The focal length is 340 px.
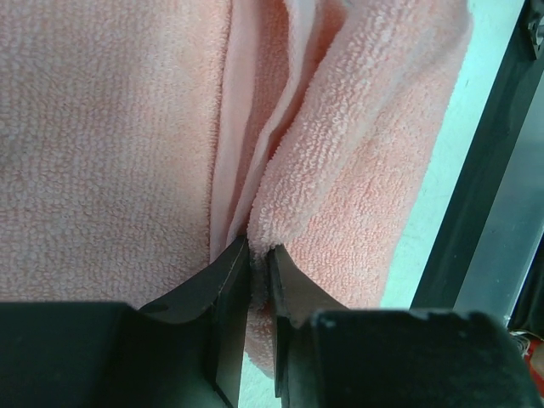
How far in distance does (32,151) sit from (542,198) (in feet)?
2.555

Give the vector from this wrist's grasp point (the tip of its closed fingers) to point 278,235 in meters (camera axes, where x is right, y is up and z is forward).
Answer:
(0.008, 0.006, -0.017)

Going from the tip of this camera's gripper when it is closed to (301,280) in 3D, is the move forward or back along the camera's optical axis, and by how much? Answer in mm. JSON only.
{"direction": "back", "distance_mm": 54}

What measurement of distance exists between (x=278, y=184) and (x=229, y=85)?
0.047m

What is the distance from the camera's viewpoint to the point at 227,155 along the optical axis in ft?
0.477

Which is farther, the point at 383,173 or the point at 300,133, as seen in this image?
the point at 383,173

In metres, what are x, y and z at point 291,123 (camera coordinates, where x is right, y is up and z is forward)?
(0.009, 0.035, 0.140)

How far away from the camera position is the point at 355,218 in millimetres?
161

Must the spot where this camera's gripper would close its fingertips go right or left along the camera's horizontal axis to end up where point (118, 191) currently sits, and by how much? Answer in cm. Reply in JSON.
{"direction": "left", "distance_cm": 5.0}

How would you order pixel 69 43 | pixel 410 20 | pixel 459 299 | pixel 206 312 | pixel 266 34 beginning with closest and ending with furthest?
1. pixel 206 312
2. pixel 69 43
3. pixel 410 20
4. pixel 266 34
5. pixel 459 299

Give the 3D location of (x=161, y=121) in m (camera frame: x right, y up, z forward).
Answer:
(-0.040, 0.032, 0.124)

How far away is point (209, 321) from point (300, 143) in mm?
82

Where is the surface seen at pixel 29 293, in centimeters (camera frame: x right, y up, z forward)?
(-8.1, -2.9, 11.1)

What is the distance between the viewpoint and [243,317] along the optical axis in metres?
0.127

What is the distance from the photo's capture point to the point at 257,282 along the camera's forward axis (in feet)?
0.448

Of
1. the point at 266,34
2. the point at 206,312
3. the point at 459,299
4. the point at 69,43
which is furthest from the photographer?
the point at 459,299

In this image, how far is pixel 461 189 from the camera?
33.7 centimetres

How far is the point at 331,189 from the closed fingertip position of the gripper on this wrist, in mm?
42

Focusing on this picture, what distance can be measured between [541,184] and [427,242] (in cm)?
42.3

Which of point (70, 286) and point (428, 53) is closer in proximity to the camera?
point (70, 286)

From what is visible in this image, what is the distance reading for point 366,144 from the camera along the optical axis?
154 millimetres

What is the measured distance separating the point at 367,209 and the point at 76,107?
0.127 metres

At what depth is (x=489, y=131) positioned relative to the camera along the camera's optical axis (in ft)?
1.136

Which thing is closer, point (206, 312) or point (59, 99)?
point (206, 312)

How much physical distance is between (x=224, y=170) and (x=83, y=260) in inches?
2.56

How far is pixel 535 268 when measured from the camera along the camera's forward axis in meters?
0.870

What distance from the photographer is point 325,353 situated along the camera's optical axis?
0.100 ft
